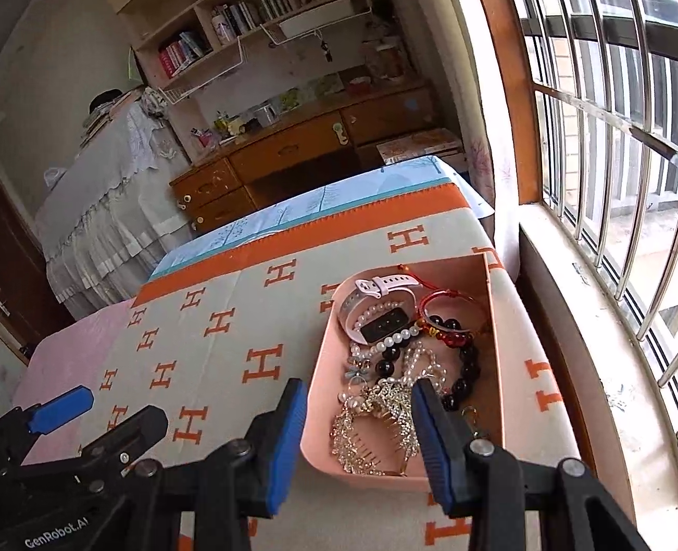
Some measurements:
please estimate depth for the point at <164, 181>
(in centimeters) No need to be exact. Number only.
138

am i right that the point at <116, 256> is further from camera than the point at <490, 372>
yes

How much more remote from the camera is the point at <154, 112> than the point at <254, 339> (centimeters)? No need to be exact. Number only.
90

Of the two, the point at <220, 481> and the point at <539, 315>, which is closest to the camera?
point at <220, 481>

